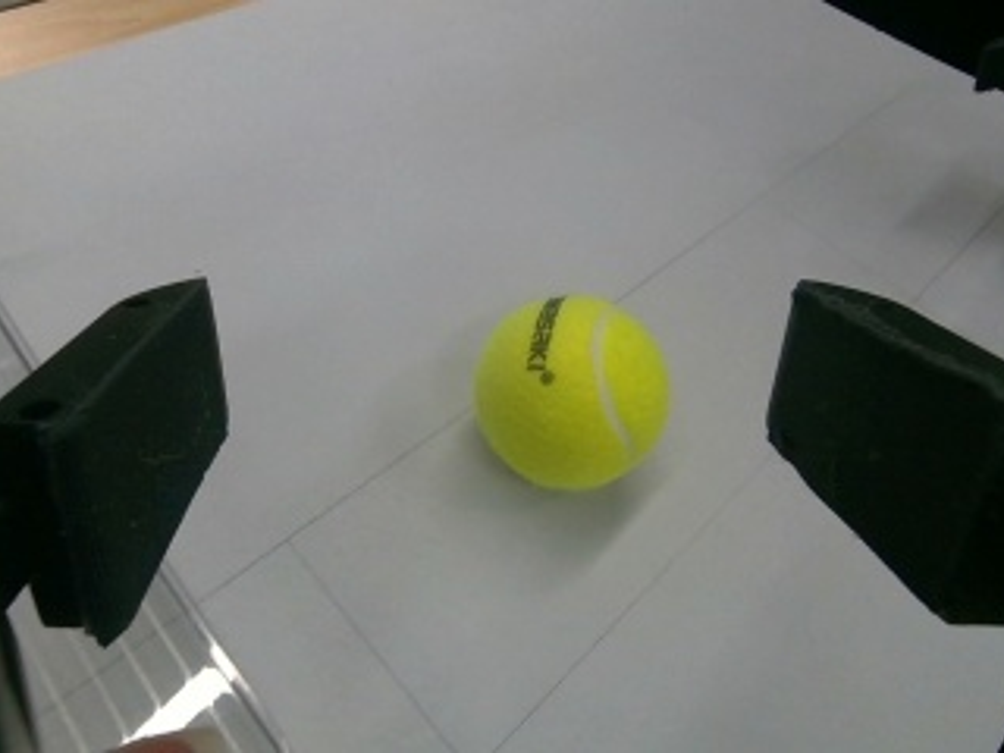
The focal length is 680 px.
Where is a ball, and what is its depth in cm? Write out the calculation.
Location: (569, 390)
Edges: (572, 296), (572, 491)
Apparent size = 491 - 296 = 195 px
True size ~ 6.4 cm
Distance = focal length * true size / apparent size = 680 * 6.4 / 195 = 22.3 cm
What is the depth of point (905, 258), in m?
0.361
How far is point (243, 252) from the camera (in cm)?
29.9
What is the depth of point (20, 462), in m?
0.065
